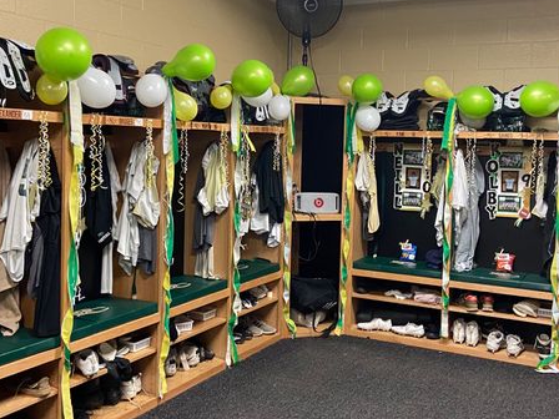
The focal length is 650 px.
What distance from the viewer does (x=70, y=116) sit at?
3.09 meters

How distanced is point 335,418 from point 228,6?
3.36 m

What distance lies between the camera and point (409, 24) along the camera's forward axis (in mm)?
5668

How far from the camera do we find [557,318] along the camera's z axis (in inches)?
184

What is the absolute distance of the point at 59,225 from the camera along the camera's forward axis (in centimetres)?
320

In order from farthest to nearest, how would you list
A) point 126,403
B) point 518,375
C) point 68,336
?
point 518,375, point 126,403, point 68,336

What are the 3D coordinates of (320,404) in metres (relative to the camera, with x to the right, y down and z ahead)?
(0.25, 1.18, 3.95)

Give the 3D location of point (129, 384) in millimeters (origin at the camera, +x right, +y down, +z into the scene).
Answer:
(-873, 1018, 3836)

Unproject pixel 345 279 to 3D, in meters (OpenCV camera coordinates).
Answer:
(0.55, 0.58, 5.38)

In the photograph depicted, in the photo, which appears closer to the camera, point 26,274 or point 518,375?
point 26,274

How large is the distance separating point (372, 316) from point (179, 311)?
1979 mm

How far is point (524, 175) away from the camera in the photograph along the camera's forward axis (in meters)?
5.11

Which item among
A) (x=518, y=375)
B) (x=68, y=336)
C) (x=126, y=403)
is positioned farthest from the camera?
(x=518, y=375)

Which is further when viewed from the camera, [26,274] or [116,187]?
[116,187]

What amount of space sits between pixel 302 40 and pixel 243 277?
98.9 inches

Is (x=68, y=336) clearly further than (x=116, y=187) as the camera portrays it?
No

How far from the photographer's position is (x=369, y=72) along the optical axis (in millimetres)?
5900

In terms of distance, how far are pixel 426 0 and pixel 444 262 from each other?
2.32 m

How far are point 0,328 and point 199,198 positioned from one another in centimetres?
158

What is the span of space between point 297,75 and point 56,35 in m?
2.29

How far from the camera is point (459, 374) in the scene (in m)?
4.54

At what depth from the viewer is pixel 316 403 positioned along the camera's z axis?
3.96 meters

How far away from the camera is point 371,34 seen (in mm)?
5854
